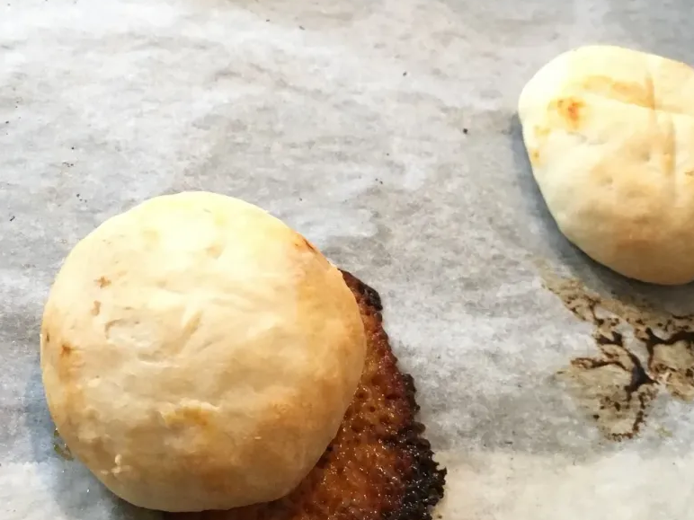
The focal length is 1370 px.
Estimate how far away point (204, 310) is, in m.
0.338
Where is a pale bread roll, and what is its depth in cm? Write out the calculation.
Location: (200, 354)
Opposite edges: (49, 294), (344, 411)
Size in the image = sqrt((344 - 49)^2 + (411 - 294)^2) = 317 px
True size ≈ 7.8 cm
Depth = focal length * true size / size in the image = 1370 * 7.8 / 317 = 33.7 cm
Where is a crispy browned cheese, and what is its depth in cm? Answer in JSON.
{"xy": [335, 489], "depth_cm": 36.4}
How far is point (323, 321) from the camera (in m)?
0.349
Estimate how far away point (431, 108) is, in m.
0.449
